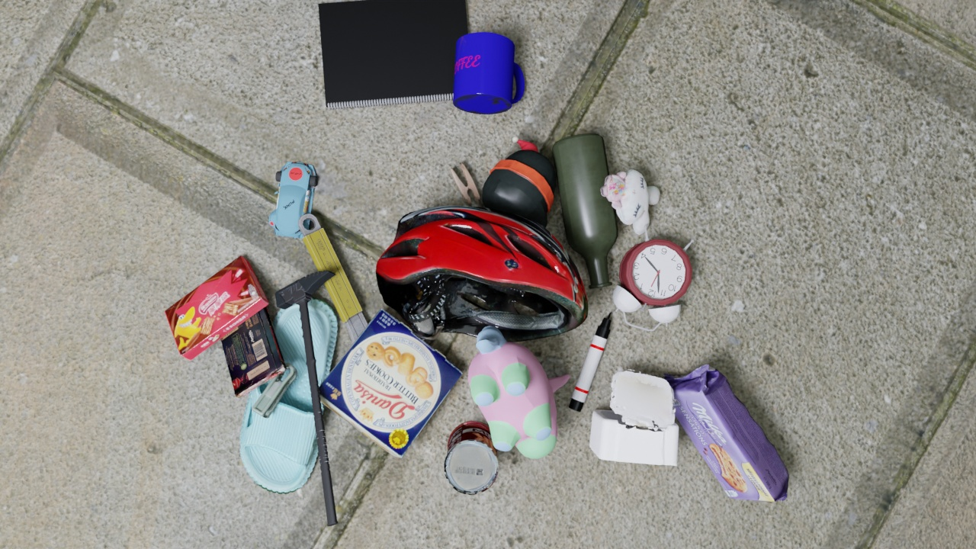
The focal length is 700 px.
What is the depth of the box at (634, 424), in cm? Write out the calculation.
Endpoints: (632, 370), (632, 463)
Actual span ≈ 12.5 cm
Apparent span = 463 - 370 = 93 px
Distance from the camera = focal length × actual span / apparent span = 700 × 12.5 / 93 = 94.1 cm
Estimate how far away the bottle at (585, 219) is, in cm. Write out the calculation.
Endpoints: (576, 135), (600, 287)
Actual span ≈ 21.1 cm
Apparent span = √((600 - 576)² + (287 - 135)²) = 154 px
Distance from the camera = focal length × actual span / apparent span = 700 × 21.1 / 154 = 95.9 cm
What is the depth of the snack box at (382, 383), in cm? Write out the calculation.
Endpoints: (422, 339), (356, 428)
Actual span ≈ 14.8 cm
Apparent span = √((422 - 356)² + (428 - 339)²) = 111 px
Distance from the camera = focal length × actual span / apparent span = 700 × 14.8 / 111 = 93.3 cm
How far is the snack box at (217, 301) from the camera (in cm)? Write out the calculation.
Endpoints: (174, 339), (257, 278)
Actual span ≈ 14.1 cm
Apparent span = √((257 - 174)² + (339 - 278)²) = 103 px
Distance from the camera = focal length × actual span / apparent span = 700 × 14.1 / 103 = 95.8 cm
